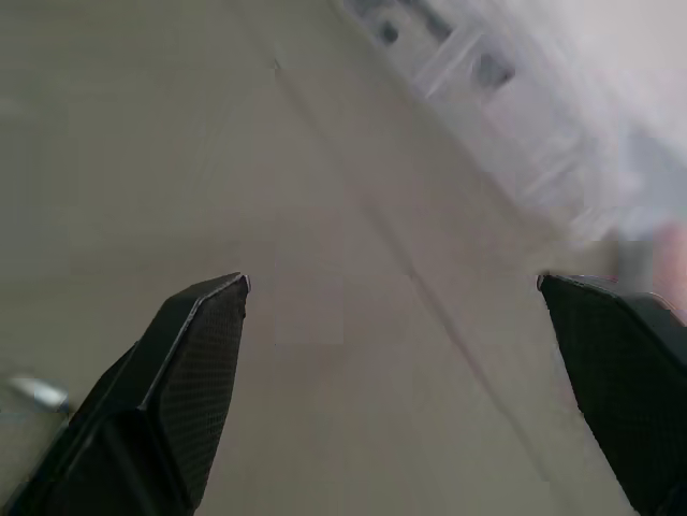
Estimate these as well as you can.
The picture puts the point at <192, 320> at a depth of seven centimetres.
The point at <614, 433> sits seven centimetres from the camera.
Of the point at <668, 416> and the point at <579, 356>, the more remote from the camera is the point at <579, 356>.
